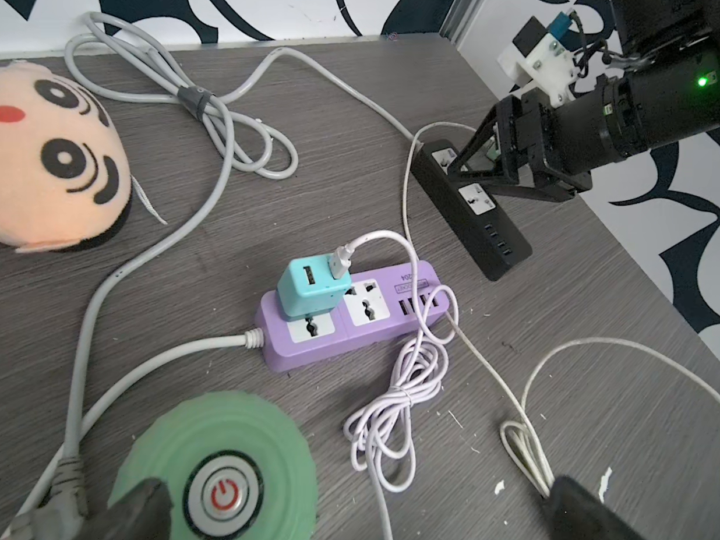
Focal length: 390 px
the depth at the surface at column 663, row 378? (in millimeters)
443 millimeters
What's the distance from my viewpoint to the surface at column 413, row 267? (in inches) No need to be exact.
13 inches
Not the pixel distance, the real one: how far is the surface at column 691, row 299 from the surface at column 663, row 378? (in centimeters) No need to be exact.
18 centimeters
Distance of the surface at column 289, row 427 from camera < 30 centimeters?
yes
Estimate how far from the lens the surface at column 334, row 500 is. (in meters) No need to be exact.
0.26 meters
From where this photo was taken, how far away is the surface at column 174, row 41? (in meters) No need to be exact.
0.45 meters
